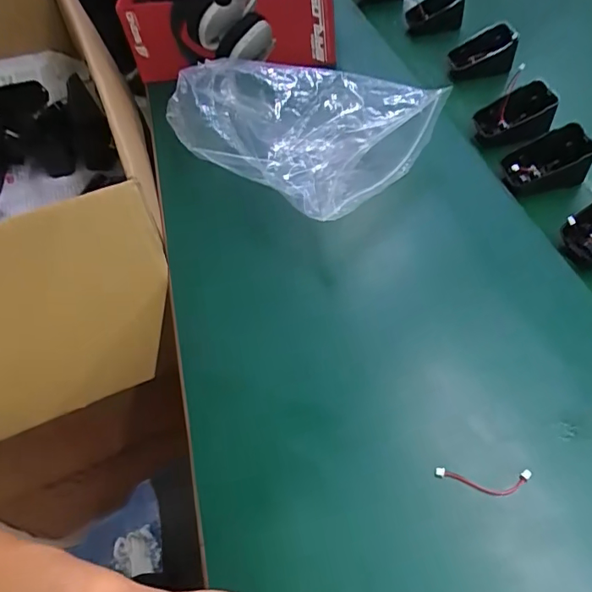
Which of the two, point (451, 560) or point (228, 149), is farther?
point (228, 149)

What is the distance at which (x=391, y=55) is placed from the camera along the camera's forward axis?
2.098 feet

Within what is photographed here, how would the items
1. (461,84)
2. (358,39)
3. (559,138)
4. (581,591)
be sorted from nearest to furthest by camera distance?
(581,591) < (559,138) < (461,84) < (358,39)

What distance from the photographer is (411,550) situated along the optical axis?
10.53 inches

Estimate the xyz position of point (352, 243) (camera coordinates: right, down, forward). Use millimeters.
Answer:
(48, -45, 426)

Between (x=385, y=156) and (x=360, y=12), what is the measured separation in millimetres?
410

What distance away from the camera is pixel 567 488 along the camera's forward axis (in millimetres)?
277

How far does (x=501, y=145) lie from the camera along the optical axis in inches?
18.66

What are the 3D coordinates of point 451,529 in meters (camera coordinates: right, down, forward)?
(0.085, 0.128, 0.271)

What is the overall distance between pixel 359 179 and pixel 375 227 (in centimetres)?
4.5

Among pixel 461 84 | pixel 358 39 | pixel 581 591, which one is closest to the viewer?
pixel 581 591

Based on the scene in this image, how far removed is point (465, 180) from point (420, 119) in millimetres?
76

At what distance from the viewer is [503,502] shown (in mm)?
277

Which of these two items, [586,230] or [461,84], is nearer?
[586,230]

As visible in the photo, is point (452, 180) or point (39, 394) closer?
point (39, 394)

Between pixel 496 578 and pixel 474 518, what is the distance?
2.9 centimetres

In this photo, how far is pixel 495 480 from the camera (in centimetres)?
28.3

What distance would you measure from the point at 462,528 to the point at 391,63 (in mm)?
560

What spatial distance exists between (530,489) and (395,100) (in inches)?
13.14

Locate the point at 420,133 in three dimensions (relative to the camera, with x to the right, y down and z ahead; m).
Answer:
(0.110, -0.144, 0.440)

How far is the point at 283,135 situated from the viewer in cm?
46.0

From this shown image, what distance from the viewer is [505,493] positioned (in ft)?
0.918

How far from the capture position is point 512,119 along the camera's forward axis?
0.486 meters
